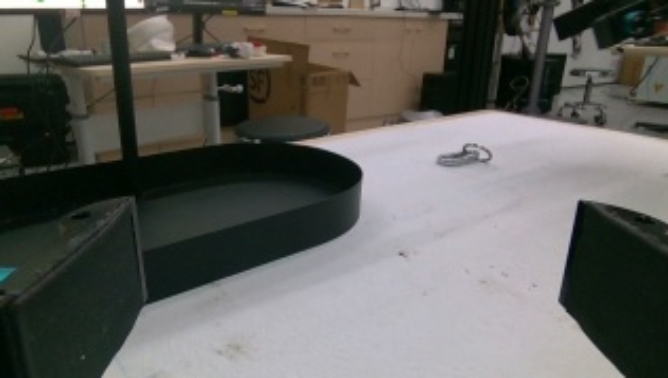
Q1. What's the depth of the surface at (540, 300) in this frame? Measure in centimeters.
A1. 24.9 centimeters or so.

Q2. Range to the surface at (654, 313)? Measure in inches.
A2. Roughly 2.9 inches.

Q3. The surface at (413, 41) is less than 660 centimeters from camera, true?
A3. yes

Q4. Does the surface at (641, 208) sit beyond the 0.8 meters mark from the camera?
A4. no

